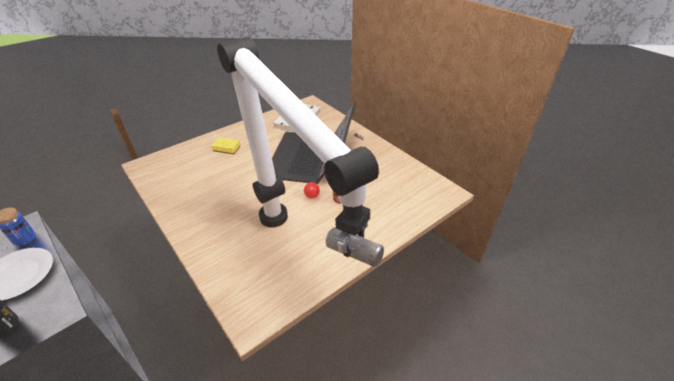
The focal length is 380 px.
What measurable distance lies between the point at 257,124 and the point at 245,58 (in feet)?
0.658

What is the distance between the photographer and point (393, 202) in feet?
4.566

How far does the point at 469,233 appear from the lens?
6.330 ft

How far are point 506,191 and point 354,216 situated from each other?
110.0 centimetres

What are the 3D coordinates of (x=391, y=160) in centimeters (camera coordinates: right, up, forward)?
(23.3, 12.9, 159.2)

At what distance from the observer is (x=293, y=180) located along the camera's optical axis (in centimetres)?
148.1

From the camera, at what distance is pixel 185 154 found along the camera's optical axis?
1624 millimetres

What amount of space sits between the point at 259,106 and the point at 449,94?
0.948m

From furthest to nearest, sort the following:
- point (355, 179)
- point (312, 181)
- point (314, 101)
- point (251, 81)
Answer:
1. point (314, 101)
2. point (312, 181)
3. point (251, 81)
4. point (355, 179)

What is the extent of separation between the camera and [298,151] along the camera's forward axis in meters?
1.620

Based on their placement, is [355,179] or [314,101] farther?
[314,101]

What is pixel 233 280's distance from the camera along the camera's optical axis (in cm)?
113.7

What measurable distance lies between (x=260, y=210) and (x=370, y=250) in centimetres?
59.2

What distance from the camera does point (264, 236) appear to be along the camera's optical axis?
4.166 ft

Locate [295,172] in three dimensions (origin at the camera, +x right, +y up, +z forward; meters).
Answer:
(-0.166, 0.074, 1.511)

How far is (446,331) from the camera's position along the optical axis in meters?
1.677

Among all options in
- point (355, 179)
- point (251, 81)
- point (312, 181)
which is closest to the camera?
point (355, 179)

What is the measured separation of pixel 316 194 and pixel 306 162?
8.80 inches

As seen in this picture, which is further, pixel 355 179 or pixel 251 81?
pixel 251 81

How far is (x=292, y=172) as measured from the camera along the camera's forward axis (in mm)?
1513

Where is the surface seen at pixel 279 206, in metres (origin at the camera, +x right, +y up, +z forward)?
(-0.197, -0.054, 1.285)

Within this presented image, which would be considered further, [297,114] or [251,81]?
[251,81]

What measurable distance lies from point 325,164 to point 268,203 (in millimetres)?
556
